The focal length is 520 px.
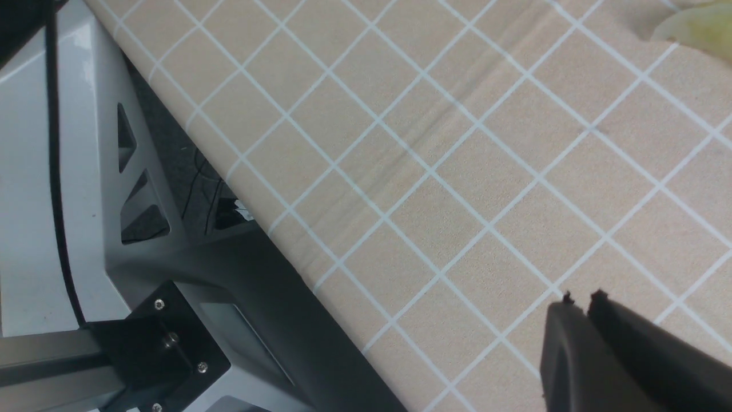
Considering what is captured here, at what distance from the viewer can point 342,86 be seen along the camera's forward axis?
0.338 meters

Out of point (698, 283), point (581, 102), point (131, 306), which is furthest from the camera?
point (131, 306)

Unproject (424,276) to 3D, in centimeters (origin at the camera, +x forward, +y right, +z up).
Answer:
(30.9, 2.8, -3.6)

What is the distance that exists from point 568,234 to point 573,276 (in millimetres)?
23

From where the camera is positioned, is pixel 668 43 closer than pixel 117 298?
Yes

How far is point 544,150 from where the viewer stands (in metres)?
0.302

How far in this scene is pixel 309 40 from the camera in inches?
13.70

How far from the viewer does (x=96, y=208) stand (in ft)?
1.523

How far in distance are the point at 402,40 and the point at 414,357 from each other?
197mm

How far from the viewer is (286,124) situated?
344 millimetres

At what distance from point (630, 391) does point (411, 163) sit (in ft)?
0.806

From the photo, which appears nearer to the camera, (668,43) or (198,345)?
(668,43)

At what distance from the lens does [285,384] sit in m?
0.489

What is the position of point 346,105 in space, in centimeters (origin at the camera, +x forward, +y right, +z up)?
(33.5, -2.0, 7.1)

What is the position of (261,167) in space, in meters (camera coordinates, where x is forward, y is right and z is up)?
(0.343, -0.077, 0.032)

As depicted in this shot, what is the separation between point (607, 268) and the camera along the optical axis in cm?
28.6

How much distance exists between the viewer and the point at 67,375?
25.7 cm

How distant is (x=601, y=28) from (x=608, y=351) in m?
0.267

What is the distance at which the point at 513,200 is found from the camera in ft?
0.993

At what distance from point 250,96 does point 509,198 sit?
0.184 m

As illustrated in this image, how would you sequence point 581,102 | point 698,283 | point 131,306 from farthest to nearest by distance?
point 131,306 > point 581,102 > point 698,283

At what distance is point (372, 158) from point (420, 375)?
0.440ft

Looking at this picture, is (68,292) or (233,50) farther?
(68,292)
